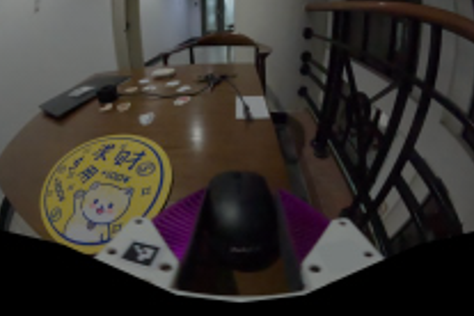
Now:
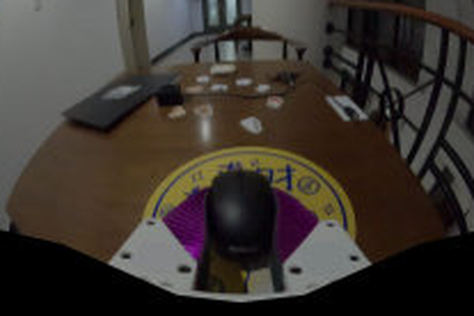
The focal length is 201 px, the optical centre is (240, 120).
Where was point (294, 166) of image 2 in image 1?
[147, 151]
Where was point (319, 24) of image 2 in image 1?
[296, 29]
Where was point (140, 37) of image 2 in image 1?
[135, 41]
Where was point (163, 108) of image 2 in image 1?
[100, 104]
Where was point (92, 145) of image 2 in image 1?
[49, 129]
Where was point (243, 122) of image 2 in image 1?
[142, 116]
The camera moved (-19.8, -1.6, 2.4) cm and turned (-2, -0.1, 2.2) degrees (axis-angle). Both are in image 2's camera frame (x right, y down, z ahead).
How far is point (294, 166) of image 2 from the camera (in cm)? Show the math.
Same point in image 1: (147, 151)
Lens distortion: too large to triangulate
Depth by eye ~ 24.2 cm
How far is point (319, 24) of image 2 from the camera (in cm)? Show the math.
Same point in image 1: (296, 29)
Lens distortion: too large to triangulate
Depth by eye ~ 128.1 cm
